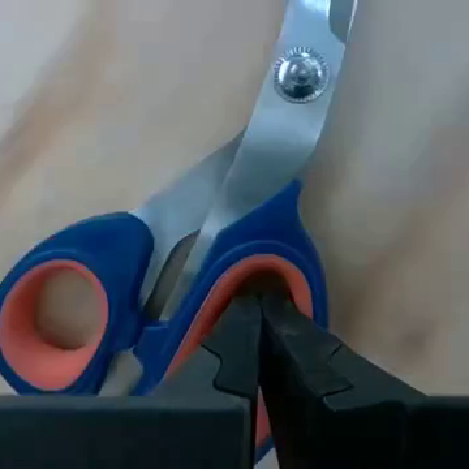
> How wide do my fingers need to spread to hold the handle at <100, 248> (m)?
0.037 metres
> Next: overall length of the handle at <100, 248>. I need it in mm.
56 millimetres
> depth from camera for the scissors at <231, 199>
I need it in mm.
107 millimetres
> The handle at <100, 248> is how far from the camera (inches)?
4.3 inches
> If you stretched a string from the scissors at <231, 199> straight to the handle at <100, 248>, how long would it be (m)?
0.036 metres
